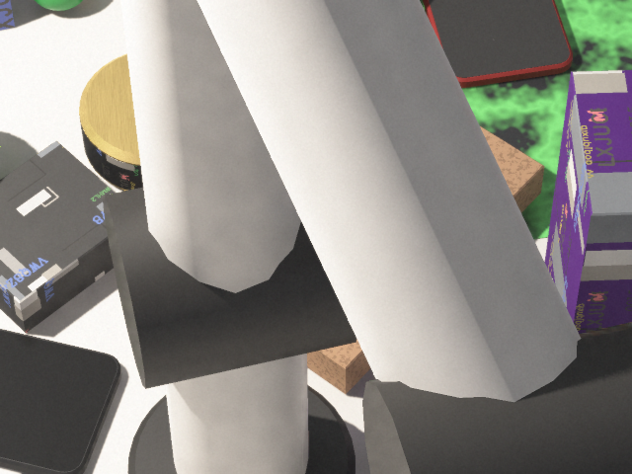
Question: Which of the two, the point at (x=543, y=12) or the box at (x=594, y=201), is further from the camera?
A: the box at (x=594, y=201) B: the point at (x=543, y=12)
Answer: B

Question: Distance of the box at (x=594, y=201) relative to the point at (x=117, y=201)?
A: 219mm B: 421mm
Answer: A

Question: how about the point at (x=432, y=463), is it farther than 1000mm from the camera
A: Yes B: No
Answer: B

